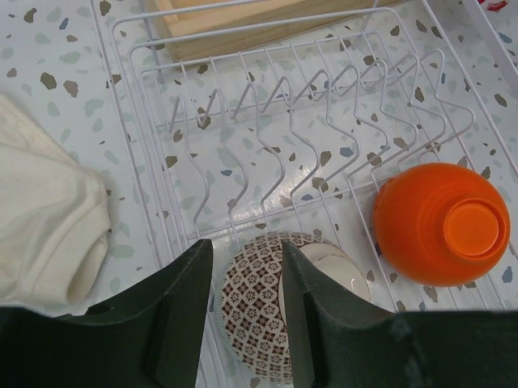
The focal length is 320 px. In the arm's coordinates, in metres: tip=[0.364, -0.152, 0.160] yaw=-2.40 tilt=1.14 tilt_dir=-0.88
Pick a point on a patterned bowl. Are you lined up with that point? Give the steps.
Patterned bowl: pixel (248, 301)
Spot straight below the gripper: (238, 263)
Gap right in the image ≈ 0.007 m
Gap up in the image ≈ -0.025 m
Image right, in the arm's axes = (cos(yaw), sin(yaw)) = (cos(-2.40), sin(-2.40)) = (-0.737, -0.675)
Image up, in the arm's axes = (-sin(yaw), cos(yaw)) = (0.675, -0.737)
Move = gap right × image right + gap up × image up = 0.007 × (-0.737, -0.675) + (-0.025) × (0.675, -0.737) = (-0.022, 0.014) m
New position = tip + move = (0.364, -0.152) + (-0.022, 0.014) = (0.342, -0.138) m
Length of the move = √((-0.022)² + 0.014²) = 0.026 m
Lined up (within 0.02 m)? 0.026 ≥ 0.02, so no
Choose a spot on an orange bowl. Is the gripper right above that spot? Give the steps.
Orange bowl: pixel (443, 221)
Spot straight below the gripper: (238, 263)
Gap right in the image ≈ 0.154 m
Gap up in the image ≈ 0.032 m
Image right, in the arm's axes = (cos(yaw), sin(yaw)) = (cos(-2.40), sin(-2.40)) = (-0.737, -0.675)
Image up, in the arm's axes = (-sin(yaw), cos(yaw)) = (0.675, -0.737)
Move = gap right × image right + gap up × image up = 0.154 × (-0.737, -0.675) + 0.032 × (0.675, -0.737) = (-0.092, -0.128) m
New position = tip + move = (0.364, -0.152) + (-0.092, -0.128) = (0.272, -0.280) m
Length of the move = √((-0.092)² + (-0.128)²) = 0.158 m
Lined up (within 0.02 m)? 0.158 ≥ 0.02, so no
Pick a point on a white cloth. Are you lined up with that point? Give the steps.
White cloth: pixel (54, 218)
Spot straight below the gripper: (238, 263)
Gap right in the image ≈ -0.144 m
Gap up in the image ≈ 0.035 m
Image right, in the arm's axes = (cos(yaw), sin(yaw)) = (cos(-2.40), sin(-2.40)) = (-0.737, -0.675)
Image up, in the arm's axes = (-sin(yaw), cos(yaw)) = (0.675, -0.737)
Move = gap right × image right + gap up × image up = -0.144 × (-0.737, -0.675) + 0.035 × (0.675, -0.737) = (0.130, 0.071) m
New position = tip + move = (0.364, -0.152) + (0.130, 0.071) = (0.494, -0.081) m
Length of the move = √(0.130² + 0.071²) = 0.148 m
Lined up (within 0.02 m)? 0.148 ≥ 0.02, so no
